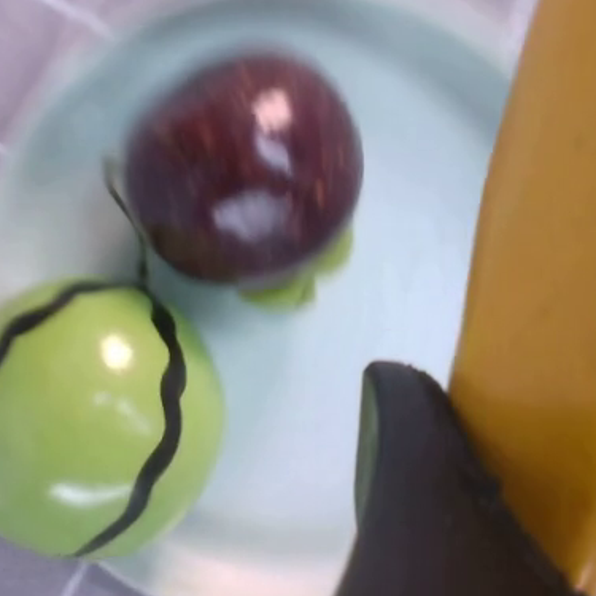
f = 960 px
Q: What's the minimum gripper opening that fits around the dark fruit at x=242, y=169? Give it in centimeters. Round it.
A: The width across the dark fruit at x=242, y=169 works out to 6 centimeters.
